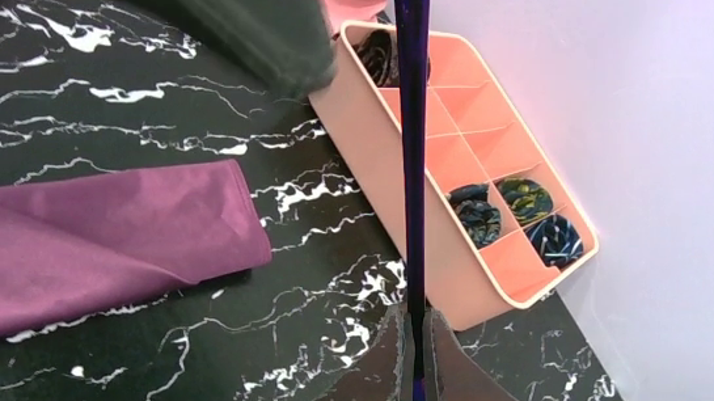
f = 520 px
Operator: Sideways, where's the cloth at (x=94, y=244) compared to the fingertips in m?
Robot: left by 0.188
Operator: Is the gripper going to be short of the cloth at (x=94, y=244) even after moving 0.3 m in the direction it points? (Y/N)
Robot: N
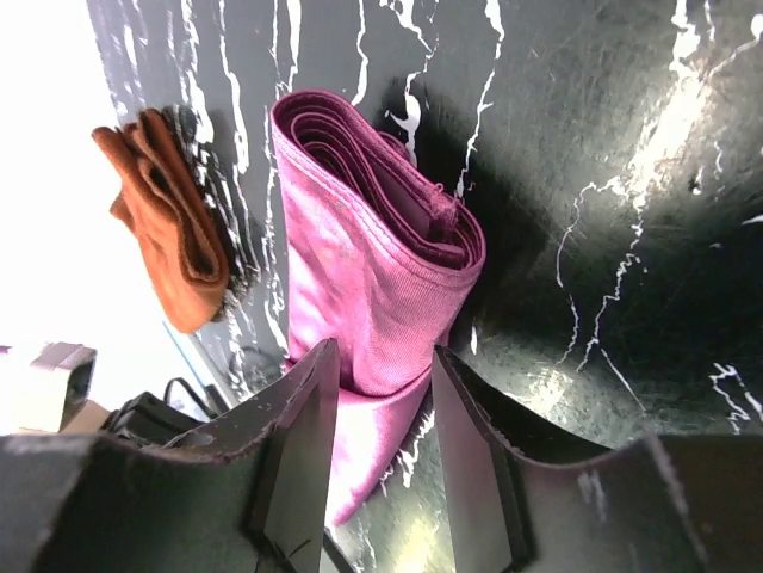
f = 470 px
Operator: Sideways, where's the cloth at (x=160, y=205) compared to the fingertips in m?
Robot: left by 0.153
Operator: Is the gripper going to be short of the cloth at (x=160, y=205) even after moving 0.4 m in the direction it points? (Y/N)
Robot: N
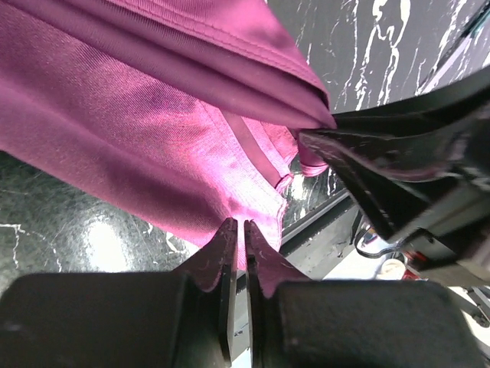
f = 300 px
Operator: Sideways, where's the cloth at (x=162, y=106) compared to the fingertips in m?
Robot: left by 0.034
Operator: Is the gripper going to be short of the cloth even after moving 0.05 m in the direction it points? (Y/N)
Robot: N
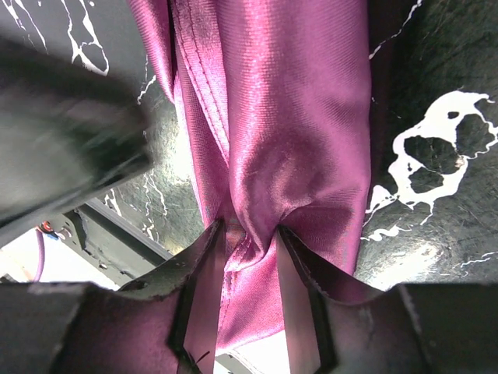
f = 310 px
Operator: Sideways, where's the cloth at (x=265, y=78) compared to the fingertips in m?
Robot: right by 0.006
